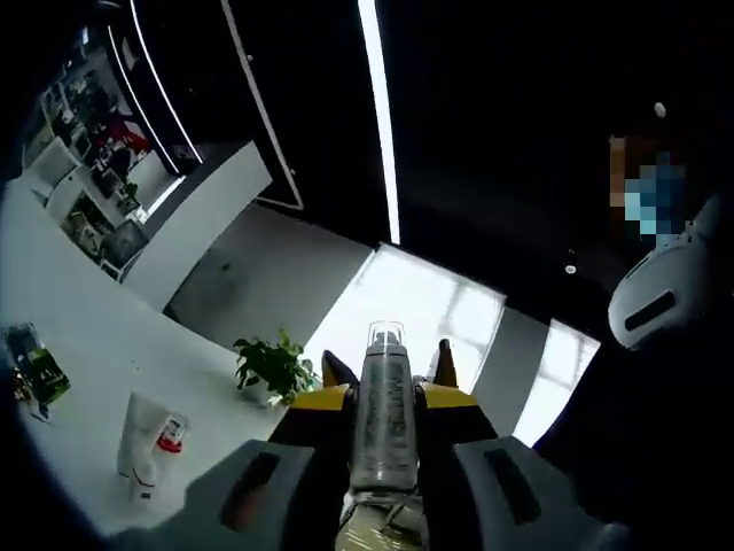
(1) Work out which of the potted plant near (x=273, y=365) and the spot at (x=172, y=273) is closer to the camera.
Solution: The potted plant near (x=273, y=365).
(2) How far do you reckon the potted plant near (x=273, y=365) is from the spot at (x=541, y=325)?
Solution: 278 centimeters.
(3) Determine whether the spot at (x=387, y=254) is positioned at a distance of less than 500 centimeters from the camera. Answer yes or no.
Solution: Yes.
(4) Determine whether the spot at (x=541, y=325) is located at a distance greater than 480 centimeters from the camera. Answer yes or no.
Solution: No.
(5) Find the distance between the spot at (x=371, y=270) and the spot at (x=252, y=203).
Solution: 263 centimeters.
(6) depth of the spot at (x=371, y=270)
Solution: 301 centimeters.
(7) The spot at (x=252, y=203) and the spot at (x=267, y=274): which of them is farther from the lens?
Solution: The spot at (x=252, y=203).
(8) depth of the spot at (x=176, y=220)
Solution: 202 centimeters.
